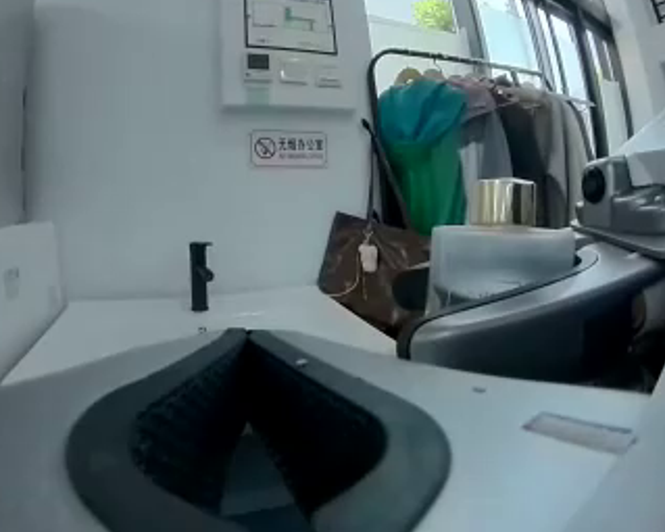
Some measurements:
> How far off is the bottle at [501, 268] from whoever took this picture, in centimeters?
It's about 12.9 centimeters away.
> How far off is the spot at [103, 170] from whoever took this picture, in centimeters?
It's about 63.2 centimeters away.
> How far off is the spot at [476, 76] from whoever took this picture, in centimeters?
It's about 94.0 centimeters away.
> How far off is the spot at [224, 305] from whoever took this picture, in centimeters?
It's about 78.3 centimeters away.
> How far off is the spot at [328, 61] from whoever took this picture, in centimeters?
It's about 82.1 centimeters away.
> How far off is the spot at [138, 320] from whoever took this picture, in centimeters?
It's about 64.0 centimeters away.
